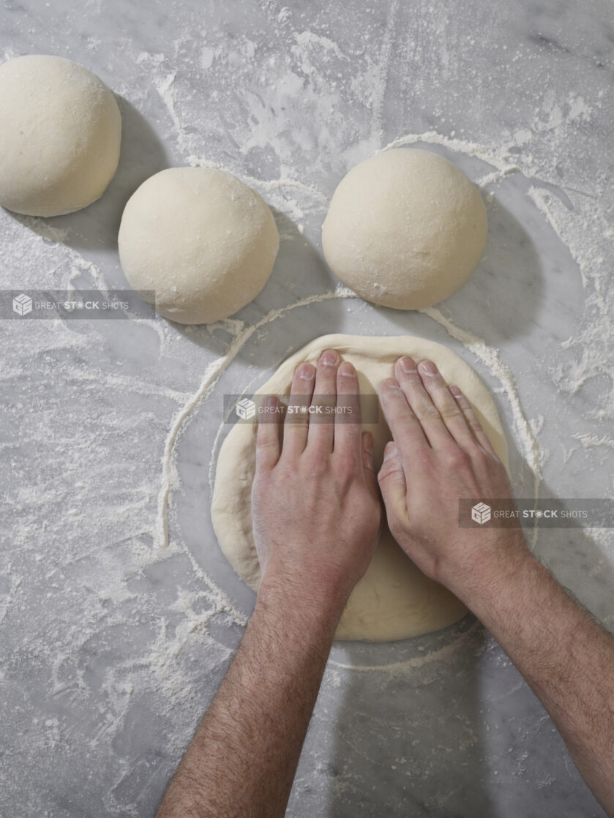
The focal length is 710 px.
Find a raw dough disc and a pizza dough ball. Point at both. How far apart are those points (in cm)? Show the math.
Raw dough disc: pixel (391, 568), depth ≈ 55.4 cm
Pizza dough ball: pixel (405, 228), depth ≈ 51.3 cm
Offset across the image ≈ 25.5 cm
Depth offset = 55.4 - 51.3 = 4.1 cm
Distance = √(offset across the image² + depth offset²) = √(25.5² + 4.1²) = 25.8 cm
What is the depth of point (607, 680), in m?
0.477
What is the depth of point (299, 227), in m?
0.570
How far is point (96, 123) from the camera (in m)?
0.527
